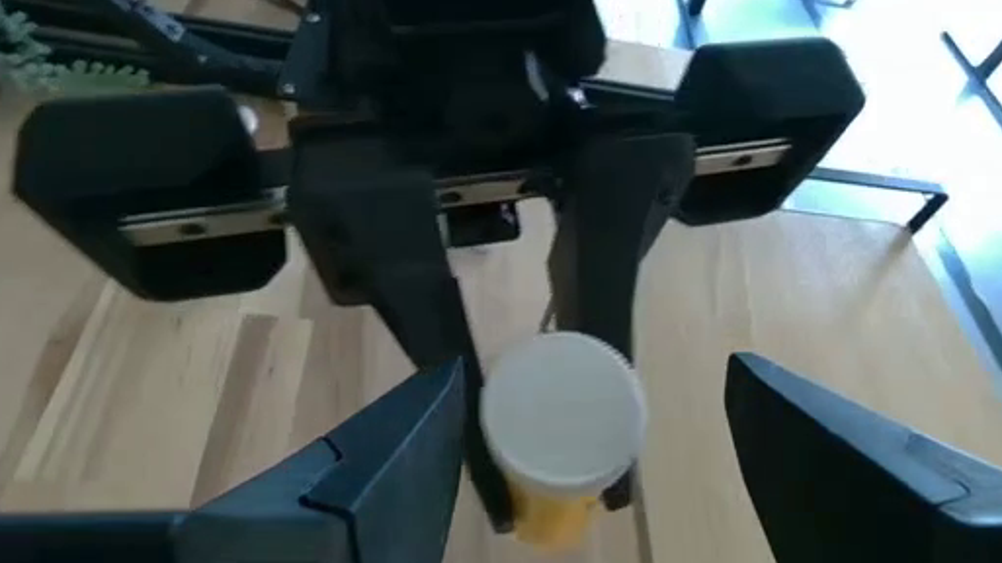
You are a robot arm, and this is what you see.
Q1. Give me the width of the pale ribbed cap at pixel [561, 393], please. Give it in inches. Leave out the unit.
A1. 1.1

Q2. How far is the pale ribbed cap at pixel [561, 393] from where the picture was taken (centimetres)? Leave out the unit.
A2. 10.5

